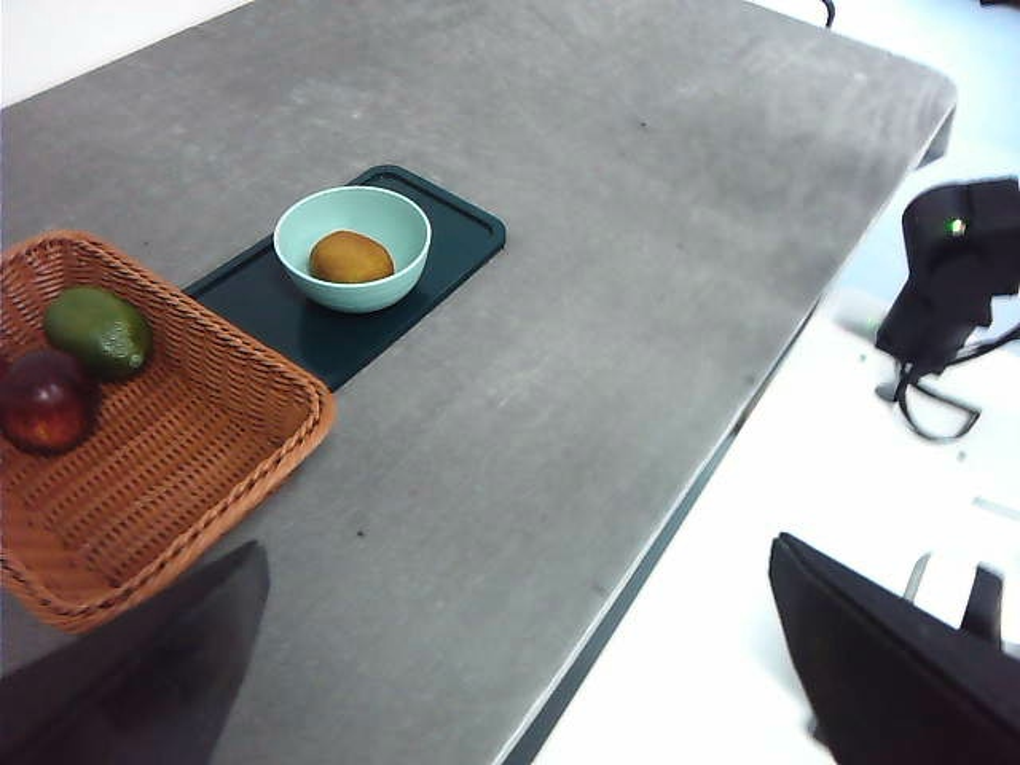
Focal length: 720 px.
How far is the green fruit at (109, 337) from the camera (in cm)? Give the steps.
True size ≈ 7.4 cm
Edge pixels: (56, 298), (144, 362)
Apparent size = sqrt((144 - 56)^2 + (362 - 298)^2) = 109 px
Depth = focal length * true size / apparent size = 720 * 7.4 / 109 = 48.9 cm
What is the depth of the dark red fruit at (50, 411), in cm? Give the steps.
True size ≈ 6.6 cm
Edge pixels: (50, 349), (50, 453)
Apparent size = 453 - 349 = 104 px
Depth = focal length * true size / apparent size = 720 * 6.6 / 104 = 45.7 cm
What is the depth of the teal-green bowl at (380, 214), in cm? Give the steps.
True size ≈ 11.7 cm
Edge pixels: (276, 249), (427, 249)
Apparent size = 427 - 276 = 151 px
Depth = focal length * true size / apparent size = 720 * 11.7 / 151 = 55.8 cm
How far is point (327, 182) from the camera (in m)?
0.70
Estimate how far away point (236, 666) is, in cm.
11.1
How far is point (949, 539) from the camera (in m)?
0.49
